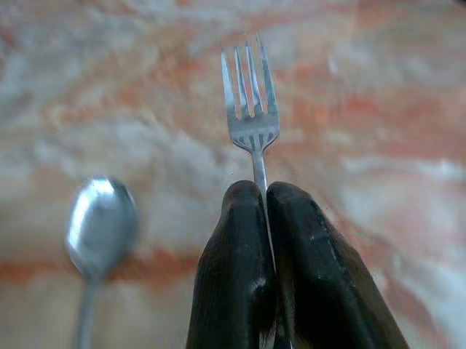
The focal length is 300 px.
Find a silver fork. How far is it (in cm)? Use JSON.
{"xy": [253, 134], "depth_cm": 12.6}
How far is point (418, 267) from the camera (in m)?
0.141
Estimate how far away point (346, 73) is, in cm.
26.5
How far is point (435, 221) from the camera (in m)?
0.156
